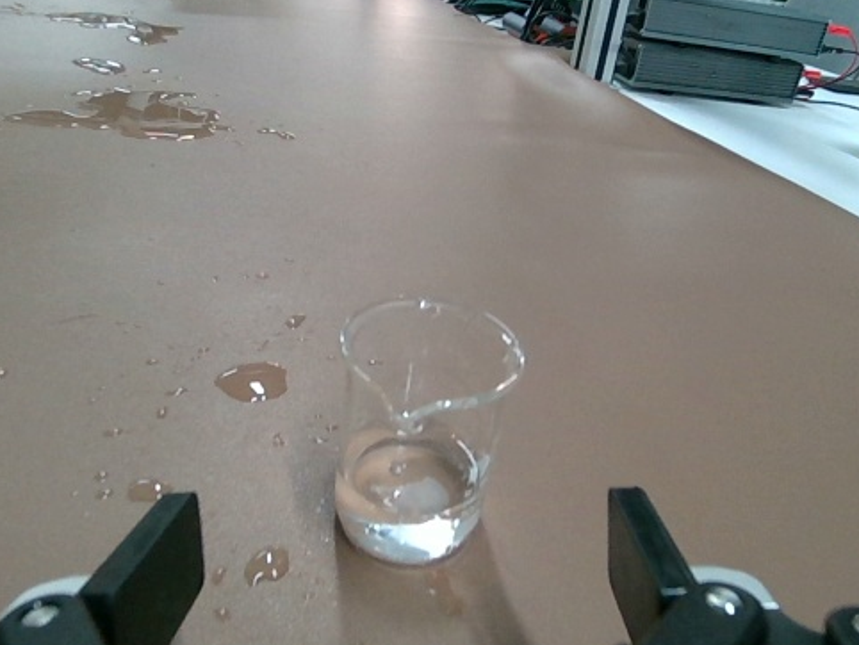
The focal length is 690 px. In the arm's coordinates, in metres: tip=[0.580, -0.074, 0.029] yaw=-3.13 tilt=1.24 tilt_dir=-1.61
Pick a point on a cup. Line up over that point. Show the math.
Cup: at (435, 367)
Where the gripper would land: (389, 606)
Error right in the image ≈ 0.011 m
Error up in the image ≈ 0.107 m
Image right, in the arm's axes = (cos(yaw), sin(yaw)) = (cos(-3.13), sin(-3.13)) = (-1.000, -0.012)
Image up, in the arm's axes = (-sin(yaw), cos(yaw)) = (0.012, -1.000)
Move = error right * image right + error up * image up = 0.011 * (-1.000, -0.012) + 0.107 * (0.012, -1.000) = (-0.010, -0.107) m
Target = tip + move = (0.580, -0.074) + (-0.010, -0.107) = (0.570, -0.181) m
Distance to move = sqrt((-0.010)^2 + (-0.107)^2) = 0.107 m
Lined up before the move (within 0.02 m)? 0.107 >= 0.02, so no
